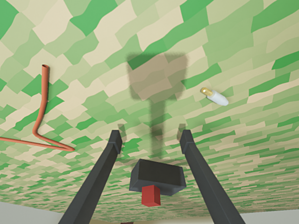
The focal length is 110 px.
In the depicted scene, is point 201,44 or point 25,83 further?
point 25,83

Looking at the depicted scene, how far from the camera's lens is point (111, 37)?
8.6 cm

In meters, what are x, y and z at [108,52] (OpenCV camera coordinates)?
(-0.034, -0.049, 0.092)

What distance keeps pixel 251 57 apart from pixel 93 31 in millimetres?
129

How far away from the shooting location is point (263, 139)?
0.538ft

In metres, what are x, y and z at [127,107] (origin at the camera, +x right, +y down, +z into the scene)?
(-0.026, -0.005, 0.129)

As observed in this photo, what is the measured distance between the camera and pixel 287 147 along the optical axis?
17.5cm

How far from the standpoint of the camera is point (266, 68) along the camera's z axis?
0.326ft

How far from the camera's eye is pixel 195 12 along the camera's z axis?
0.250 feet

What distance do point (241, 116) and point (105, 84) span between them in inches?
6.34

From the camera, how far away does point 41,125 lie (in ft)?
0.488

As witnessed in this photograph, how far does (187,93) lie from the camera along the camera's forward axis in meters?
0.116

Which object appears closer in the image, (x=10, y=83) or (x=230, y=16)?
(x=230, y=16)

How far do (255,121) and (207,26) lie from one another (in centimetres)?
13.1

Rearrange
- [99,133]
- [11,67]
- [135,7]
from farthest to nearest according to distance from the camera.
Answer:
[99,133] → [11,67] → [135,7]

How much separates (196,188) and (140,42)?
0.365m

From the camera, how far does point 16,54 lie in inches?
3.70
